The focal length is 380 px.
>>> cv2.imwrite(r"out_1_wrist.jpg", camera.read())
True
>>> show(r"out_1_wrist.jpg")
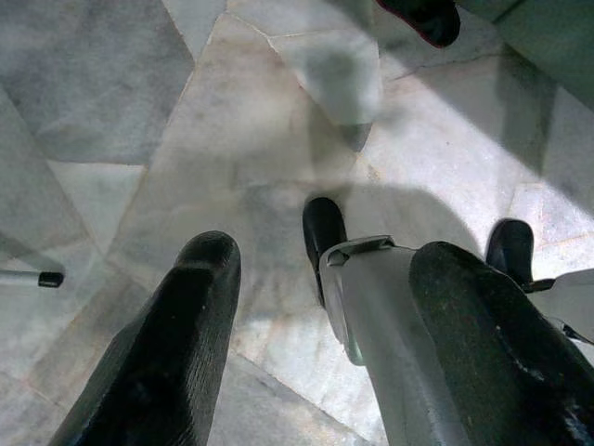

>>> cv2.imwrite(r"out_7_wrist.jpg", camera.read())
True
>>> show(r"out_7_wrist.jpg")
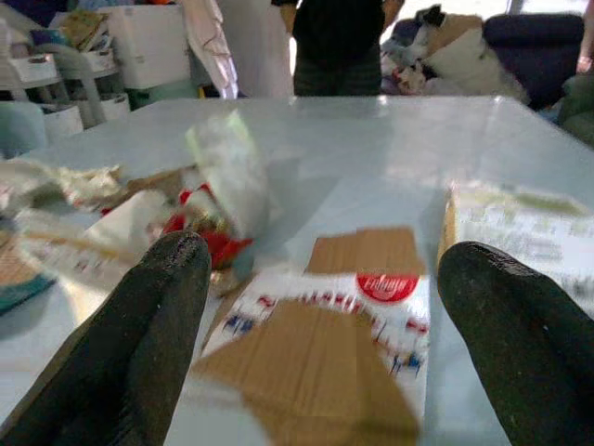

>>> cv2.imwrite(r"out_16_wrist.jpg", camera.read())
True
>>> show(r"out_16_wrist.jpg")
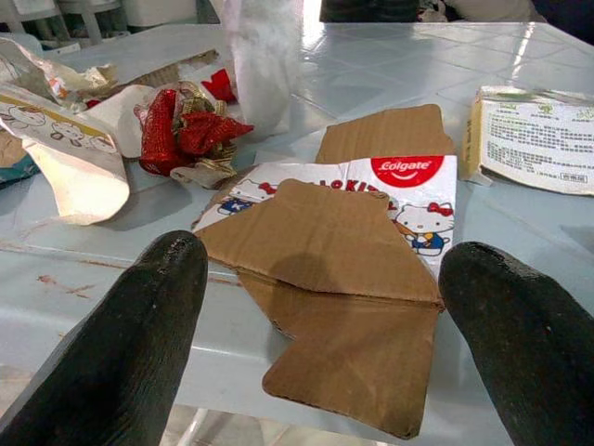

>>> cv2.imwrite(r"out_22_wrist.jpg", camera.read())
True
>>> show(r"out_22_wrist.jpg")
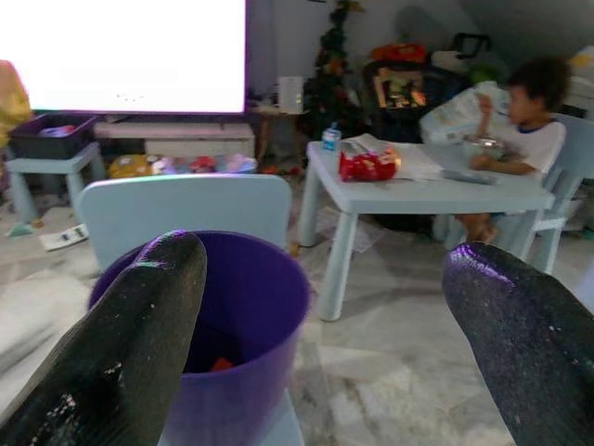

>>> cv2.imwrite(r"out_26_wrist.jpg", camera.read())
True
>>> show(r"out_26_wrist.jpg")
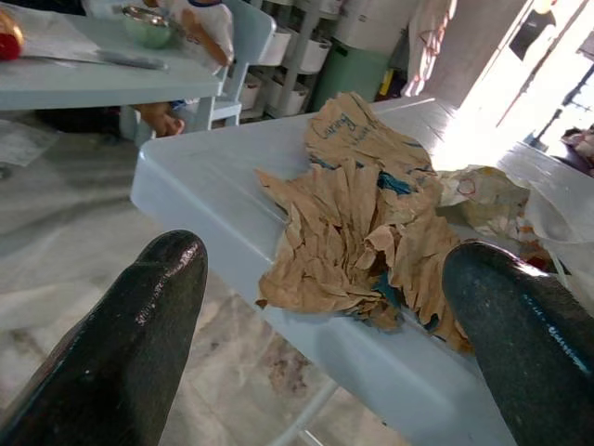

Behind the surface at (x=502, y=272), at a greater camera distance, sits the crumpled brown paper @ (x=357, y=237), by 14.5cm.
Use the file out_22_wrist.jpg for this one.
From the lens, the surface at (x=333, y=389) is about 101.9cm away.
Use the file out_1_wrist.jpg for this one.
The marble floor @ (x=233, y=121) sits 63.5cm from the camera.
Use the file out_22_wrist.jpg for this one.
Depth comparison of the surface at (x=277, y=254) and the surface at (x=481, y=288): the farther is the surface at (x=277, y=254).
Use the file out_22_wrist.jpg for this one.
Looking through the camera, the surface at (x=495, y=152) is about 132.3cm away.
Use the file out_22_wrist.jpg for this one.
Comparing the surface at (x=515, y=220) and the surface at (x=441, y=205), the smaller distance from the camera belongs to the surface at (x=441, y=205).
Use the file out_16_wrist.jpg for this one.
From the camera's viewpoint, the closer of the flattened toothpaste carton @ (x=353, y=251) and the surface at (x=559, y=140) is the flattened toothpaste carton @ (x=353, y=251).
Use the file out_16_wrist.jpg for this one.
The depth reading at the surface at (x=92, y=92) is 28.5cm.
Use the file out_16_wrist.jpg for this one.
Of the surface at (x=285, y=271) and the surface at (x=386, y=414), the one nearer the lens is the surface at (x=386, y=414).
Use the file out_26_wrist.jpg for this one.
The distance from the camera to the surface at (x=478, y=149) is 60.6cm.
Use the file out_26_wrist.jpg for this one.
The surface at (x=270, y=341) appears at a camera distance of 102.6cm.
